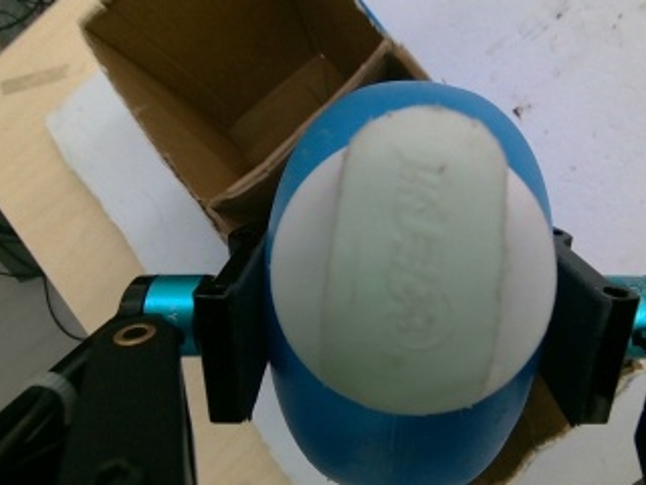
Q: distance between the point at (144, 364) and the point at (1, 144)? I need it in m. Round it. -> 0.44 meters
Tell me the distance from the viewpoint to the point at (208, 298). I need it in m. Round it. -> 0.08 meters
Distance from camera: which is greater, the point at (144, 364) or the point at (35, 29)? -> the point at (35, 29)
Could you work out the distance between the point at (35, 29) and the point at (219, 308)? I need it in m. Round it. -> 0.45 meters
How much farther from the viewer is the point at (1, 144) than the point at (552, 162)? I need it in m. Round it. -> 0.10 meters
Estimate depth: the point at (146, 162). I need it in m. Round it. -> 0.37 meters
